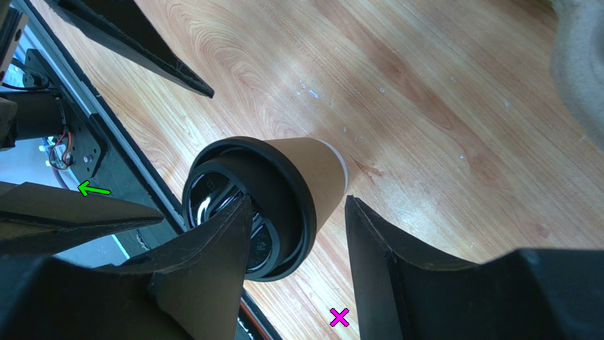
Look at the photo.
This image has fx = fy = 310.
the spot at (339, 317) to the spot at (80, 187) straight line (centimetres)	43
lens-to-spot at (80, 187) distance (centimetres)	46
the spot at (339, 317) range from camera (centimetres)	28
